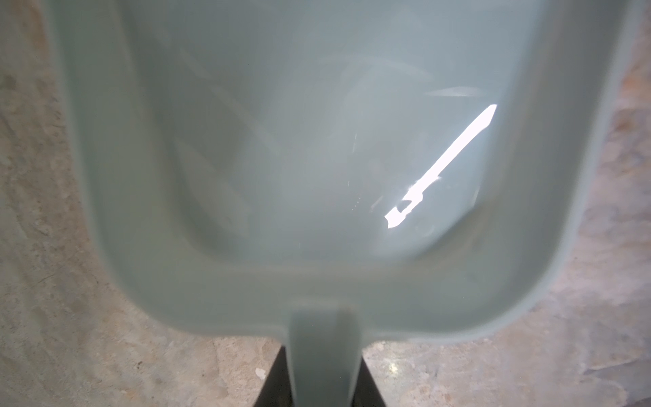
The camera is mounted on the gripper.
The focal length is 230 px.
depth separation point (477,19) to point (214,375) (cm) = 7
point (214,375)–point (477,19) distance (cm) = 19
point (76,371) observed depth (cm) = 16
point (76,371)–point (462,32) distance (cm) = 27
camera range to point (365,384) (cm) = 7
